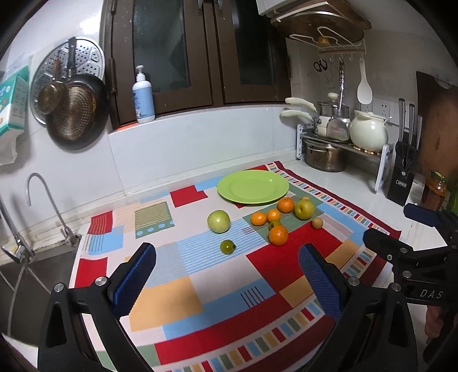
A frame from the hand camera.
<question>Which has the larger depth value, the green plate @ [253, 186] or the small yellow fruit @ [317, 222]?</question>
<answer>I think the green plate.</answer>
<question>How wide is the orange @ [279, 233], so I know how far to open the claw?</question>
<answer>39mm, roughly.</answer>
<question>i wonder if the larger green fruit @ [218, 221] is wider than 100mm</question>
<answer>no</answer>
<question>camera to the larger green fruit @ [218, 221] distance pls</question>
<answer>367mm from the camera.</answer>
